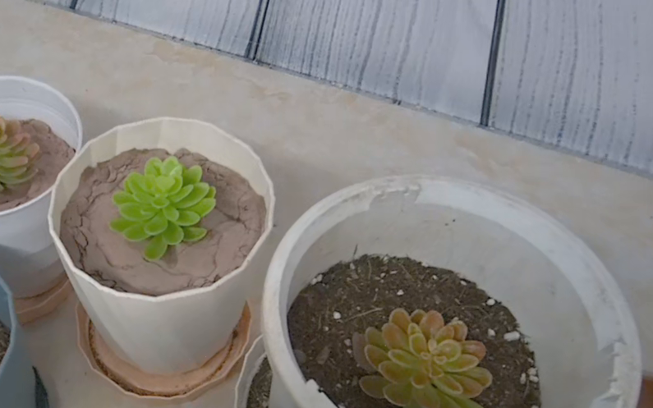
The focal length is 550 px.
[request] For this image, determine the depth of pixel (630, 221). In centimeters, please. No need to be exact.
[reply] 57 cm
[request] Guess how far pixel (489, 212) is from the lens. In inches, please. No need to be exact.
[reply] 14 in
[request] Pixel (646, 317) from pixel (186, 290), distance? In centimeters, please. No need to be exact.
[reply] 36 cm
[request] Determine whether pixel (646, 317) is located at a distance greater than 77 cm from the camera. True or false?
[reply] false
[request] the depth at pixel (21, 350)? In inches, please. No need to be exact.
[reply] 10 in
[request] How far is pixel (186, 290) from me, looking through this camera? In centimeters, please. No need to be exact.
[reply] 31 cm
